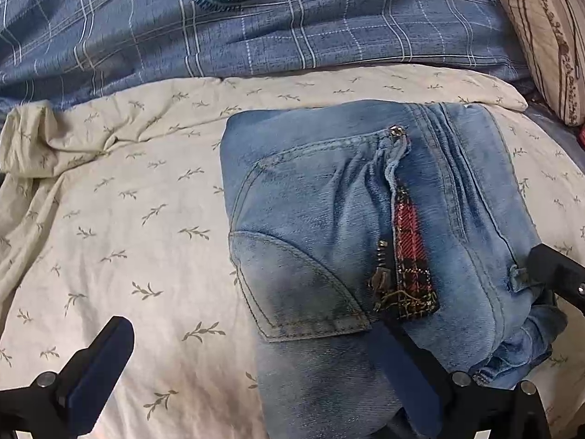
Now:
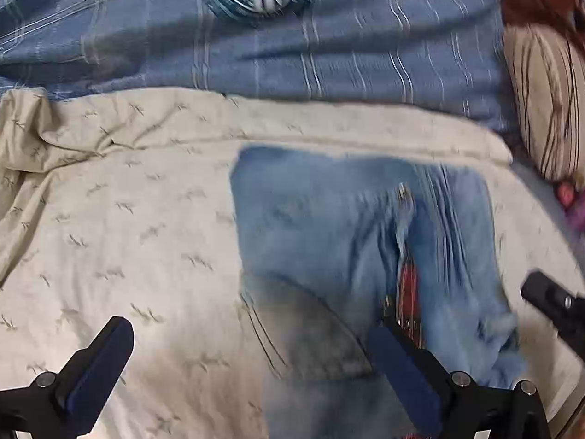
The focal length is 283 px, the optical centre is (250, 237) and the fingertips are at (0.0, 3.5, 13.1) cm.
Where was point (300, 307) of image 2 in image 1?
[283, 260]
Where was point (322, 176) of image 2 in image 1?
[306, 127]
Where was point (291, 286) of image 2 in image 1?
[274, 239]
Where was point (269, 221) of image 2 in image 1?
[252, 179]
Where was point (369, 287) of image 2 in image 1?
[359, 230]
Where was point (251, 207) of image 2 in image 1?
[236, 169]
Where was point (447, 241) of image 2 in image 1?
[456, 180]
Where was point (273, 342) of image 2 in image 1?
[258, 301]
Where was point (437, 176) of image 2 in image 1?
[436, 113]
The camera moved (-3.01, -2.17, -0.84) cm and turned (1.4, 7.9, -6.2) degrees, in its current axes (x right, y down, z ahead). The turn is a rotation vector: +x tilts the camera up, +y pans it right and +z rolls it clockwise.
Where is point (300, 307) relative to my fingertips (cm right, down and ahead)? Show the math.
Match in image 1: (283, 260)
Lens distortion: small
With the camera's turn undone = (283, 260) rotated by (-1.4, -7.9, 6.2) degrees = (241, 268)
Parallax in x = 241 - 300 = -59 px
Pixels from centre = 241 - 250 = -9 px
Depth = (focal length * move right - pixels from centre * move ahead) / parallax = (283 * (-3.01) - (-9) * (-0.84)) / (-59) = (-851.83 - 7.56) / (-59) = -859.39 / (-59) = 14.6 cm
Right of the camera = (x - centre x) * depth / focal length = (300 - 250) * 14.6 / 283 = 2.6 cm
Down from the camera = (y - centre y) * depth / focal length = (307 - 237) * 14.6 / 283 = 3.6 cm
Offset = (right, down, depth) - fingertips = (2.6, 3.6, 14.6) - (0.0, 3.5, 13.1) = (2.6, 0.1, 1.5) cm
Between the fingers? maybe
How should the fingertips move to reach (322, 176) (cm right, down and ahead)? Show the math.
Match in image 1: (306, 127)
Lens distortion: small
With the camera's turn undone = (306, 127) rotated by (-1.4, -7.9, 6.2) degrees = (277, 141)
Parallax in x = 277 - 322 = -45 px
Pixels from centre = 277 - 250 = 27 px
Depth = (focal length * move right - pixels from centre * move ahead) / parallax = (283 * (-3.01) - 27 * (-0.84)) / (-45) = (-851.83 - (-22.68)) / (-45) = -829.15 / (-45) = 18.4 cm
Right of the camera: about 4.9 cm
Down from the camera: about -4.2 cm
Offset = (right, down, depth) - fingertips = (4.9, -4.2, 18.4) - (0.0, 3.5, 13.1) = (4.9, -7.7, 5.3) cm
Between the fingers? no
